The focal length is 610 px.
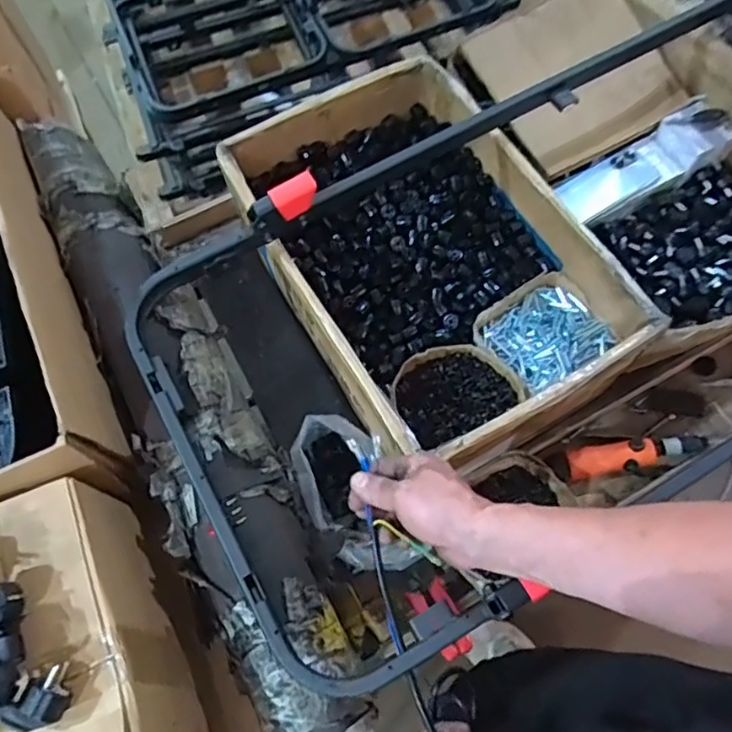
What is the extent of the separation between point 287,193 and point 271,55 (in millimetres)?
1479

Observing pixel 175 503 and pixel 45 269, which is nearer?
pixel 175 503

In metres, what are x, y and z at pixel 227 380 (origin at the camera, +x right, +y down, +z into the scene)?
(-0.158, 0.017, 0.695)

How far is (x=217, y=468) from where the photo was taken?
63.4 cm

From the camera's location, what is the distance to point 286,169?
898mm

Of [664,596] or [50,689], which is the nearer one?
[664,596]

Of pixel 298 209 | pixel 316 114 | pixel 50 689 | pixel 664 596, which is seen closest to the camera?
pixel 664 596

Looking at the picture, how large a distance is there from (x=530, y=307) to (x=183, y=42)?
5.219 ft

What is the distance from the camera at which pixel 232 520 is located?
0.586 meters

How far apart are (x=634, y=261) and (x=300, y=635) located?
683mm

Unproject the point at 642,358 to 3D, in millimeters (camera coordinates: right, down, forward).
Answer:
(360, -9, 793)

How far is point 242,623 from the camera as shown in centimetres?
58.0

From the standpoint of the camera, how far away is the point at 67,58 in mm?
2272

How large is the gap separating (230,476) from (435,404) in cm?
28.3

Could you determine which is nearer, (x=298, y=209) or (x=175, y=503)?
(x=175, y=503)

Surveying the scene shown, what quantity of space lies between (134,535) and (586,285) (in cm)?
62.4

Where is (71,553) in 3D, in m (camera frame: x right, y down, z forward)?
(-0.264, 0.168, 0.545)

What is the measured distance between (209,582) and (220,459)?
0.402 ft

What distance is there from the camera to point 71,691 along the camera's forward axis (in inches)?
19.93

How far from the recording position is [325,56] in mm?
1617

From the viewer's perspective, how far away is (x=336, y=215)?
2.897ft

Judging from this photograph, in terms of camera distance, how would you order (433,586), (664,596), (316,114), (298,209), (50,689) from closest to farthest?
1. (664,596)
2. (50,689)
3. (298,209)
4. (433,586)
5. (316,114)

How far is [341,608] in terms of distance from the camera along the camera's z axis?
76.9 centimetres
